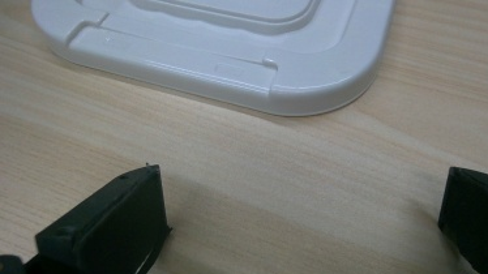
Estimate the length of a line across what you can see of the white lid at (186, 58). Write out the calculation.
True size ~ 13.9 cm
Endpoints: (65, 58), (379, 58)
Size in the image = 379 - 65 = 314 px
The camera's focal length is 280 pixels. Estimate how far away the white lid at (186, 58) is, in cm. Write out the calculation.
Depth = focal length * true size / size in the image = 280 * 13.9 / 314 = 12.4 cm
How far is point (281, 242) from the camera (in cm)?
9.4
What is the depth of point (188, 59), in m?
0.119
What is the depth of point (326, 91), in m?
0.110
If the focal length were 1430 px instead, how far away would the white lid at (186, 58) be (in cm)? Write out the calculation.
Depth = focal length * true size / size in the image = 1430 * 13.9 / 314 = 63.3 cm
